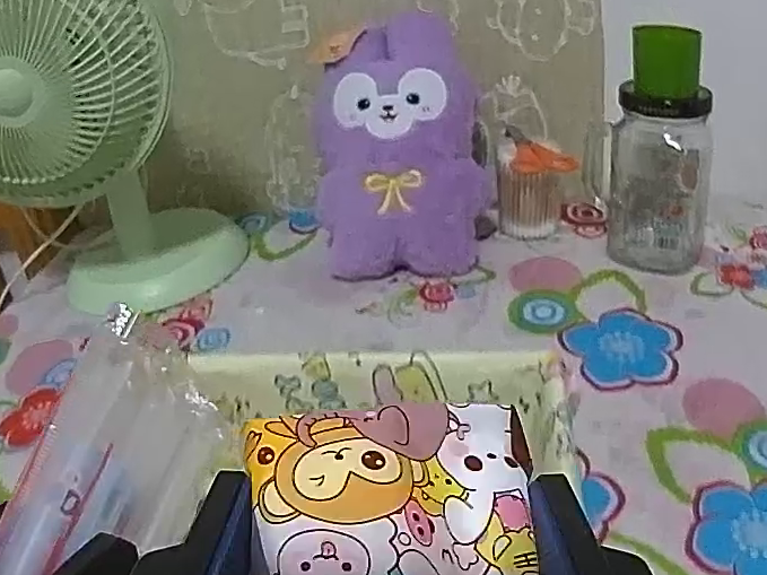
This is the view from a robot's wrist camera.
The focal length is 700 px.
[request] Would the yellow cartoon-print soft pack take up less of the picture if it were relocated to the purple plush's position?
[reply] yes
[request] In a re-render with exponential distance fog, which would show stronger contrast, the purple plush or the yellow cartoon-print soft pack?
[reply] the yellow cartoon-print soft pack
